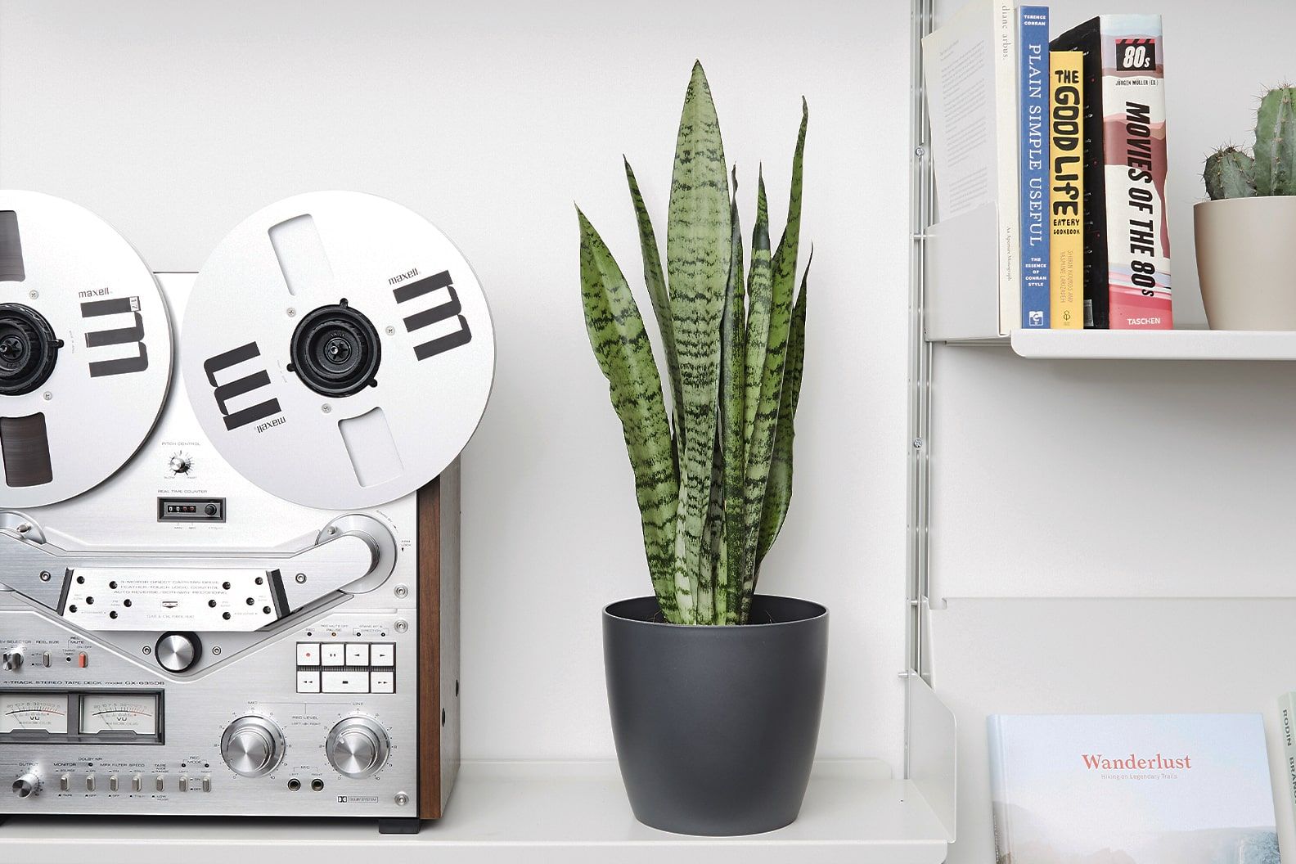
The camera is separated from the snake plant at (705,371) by 1.38 m.
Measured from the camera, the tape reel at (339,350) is 1.34 m away.
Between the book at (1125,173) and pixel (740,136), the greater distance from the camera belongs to pixel (740,136).
